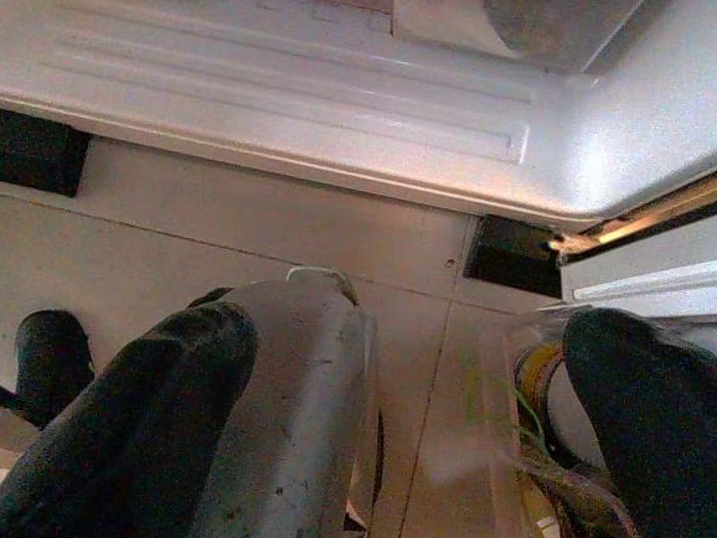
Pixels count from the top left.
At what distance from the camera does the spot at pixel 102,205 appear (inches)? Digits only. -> 21.9
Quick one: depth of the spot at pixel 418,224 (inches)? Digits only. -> 21.0
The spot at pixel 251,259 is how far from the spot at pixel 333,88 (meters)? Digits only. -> 0.203
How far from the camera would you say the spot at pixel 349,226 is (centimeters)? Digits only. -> 53.5
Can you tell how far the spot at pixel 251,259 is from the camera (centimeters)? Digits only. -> 54.1
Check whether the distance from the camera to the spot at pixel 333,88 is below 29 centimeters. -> No
